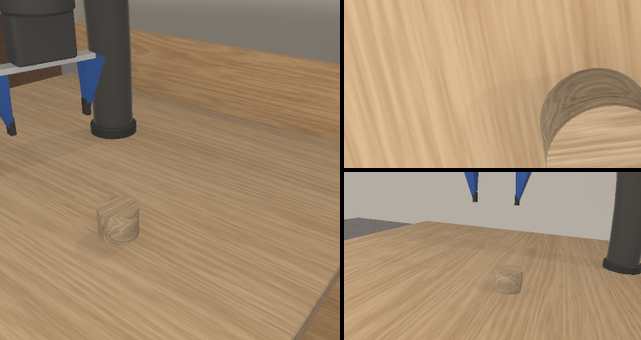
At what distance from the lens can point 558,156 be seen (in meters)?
0.251

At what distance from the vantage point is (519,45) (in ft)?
0.897

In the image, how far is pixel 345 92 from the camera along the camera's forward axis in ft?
0.930

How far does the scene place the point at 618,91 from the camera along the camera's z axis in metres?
0.255

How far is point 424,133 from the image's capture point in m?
0.292

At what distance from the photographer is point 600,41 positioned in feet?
0.893

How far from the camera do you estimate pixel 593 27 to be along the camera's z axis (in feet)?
0.884

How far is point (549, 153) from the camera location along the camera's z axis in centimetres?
25.1
